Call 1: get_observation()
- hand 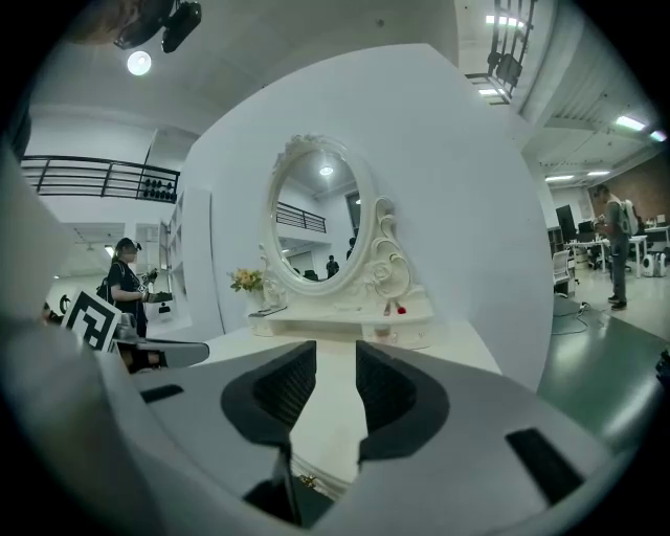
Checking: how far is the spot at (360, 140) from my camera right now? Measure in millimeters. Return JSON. {"value_mm": 503}
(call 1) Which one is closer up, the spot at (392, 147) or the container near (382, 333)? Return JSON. {"value": "container near (382, 333)"}
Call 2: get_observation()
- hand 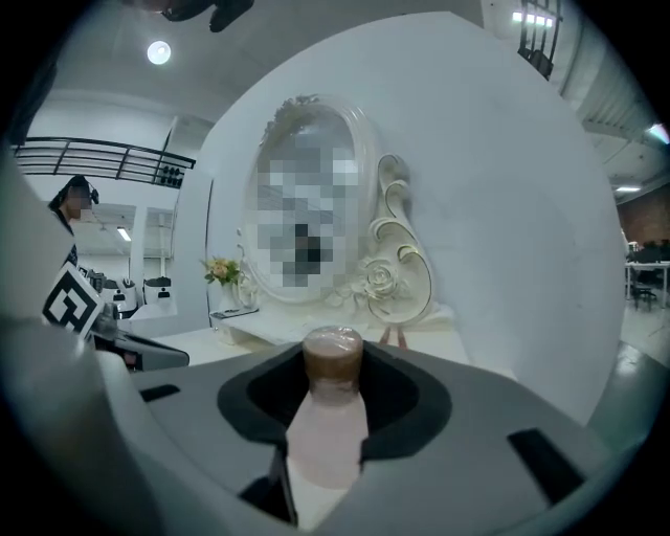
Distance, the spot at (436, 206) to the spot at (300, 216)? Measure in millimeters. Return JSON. {"value_mm": 341}
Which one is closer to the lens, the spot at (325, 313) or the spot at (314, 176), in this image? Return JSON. {"value": "spot at (325, 313)"}
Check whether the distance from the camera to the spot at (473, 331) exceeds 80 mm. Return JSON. {"value": true}
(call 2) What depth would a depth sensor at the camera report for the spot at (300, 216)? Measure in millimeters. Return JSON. {"value_mm": 438}
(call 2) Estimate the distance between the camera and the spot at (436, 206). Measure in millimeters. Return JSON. {"value_mm": 247}
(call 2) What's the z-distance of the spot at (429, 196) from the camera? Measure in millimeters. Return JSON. {"value_mm": 253}
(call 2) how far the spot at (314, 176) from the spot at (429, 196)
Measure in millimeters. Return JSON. {"value_mm": 308}
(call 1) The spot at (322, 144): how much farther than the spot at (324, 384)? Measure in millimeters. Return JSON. {"value_mm": 264}
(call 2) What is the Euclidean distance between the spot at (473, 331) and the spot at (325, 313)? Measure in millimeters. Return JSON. {"value_mm": 293}
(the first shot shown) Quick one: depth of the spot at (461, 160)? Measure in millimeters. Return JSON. {"value_mm": 358}
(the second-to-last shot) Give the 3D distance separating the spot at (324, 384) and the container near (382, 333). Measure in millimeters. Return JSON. {"value_mm": 156}
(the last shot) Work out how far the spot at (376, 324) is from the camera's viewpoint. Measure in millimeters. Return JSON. {"value_mm": 272}
